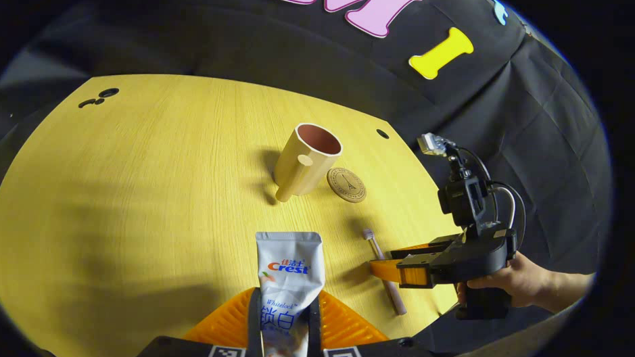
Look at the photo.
<question>Which is the closer of the two, the spot at pixel x=262, y=192 or the table near x=140, y=194?</question>
<answer>table near x=140, y=194</answer>
<question>Which is the closer of the two, the spot at pixel x=294, y=197 or the spot at pixel x=201, y=303?</question>
<answer>spot at pixel x=201, y=303</answer>
<question>Which is the closer of the two, the spot at pixel x=293, y=291 or the spot at pixel x=149, y=135?</question>
<answer>spot at pixel x=293, y=291</answer>
<question>Which is the closer of the two, the spot at pixel x=199, y=318 or the spot at pixel x=318, y=179?</question>
<answer>spot at pixel x=199, y=318</answer>
<question>how far between the table near x=140, y=194 and the spot at pixel x=149, y=135
I need it in cm. Digits only.</question>
<answer>14.2</answer>
